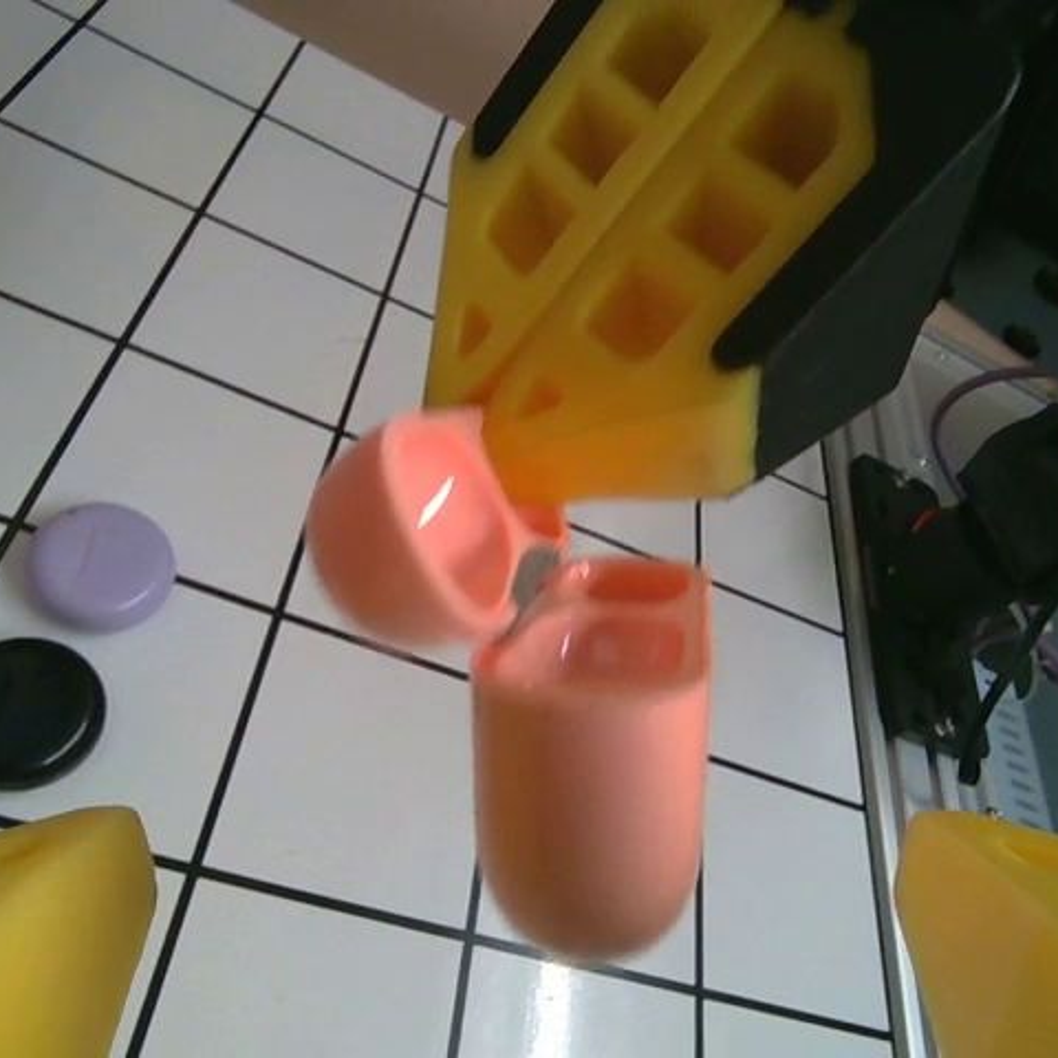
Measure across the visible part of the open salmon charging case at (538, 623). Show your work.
Physical span ≈ 5.1 cm
Endpoints: (423, 413), (689, 898)
Apparent span = √((689 − 423)² + (898 − 413)²) = 553 px
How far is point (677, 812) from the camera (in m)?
0.07
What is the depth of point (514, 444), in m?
0.10
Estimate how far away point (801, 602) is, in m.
0.49
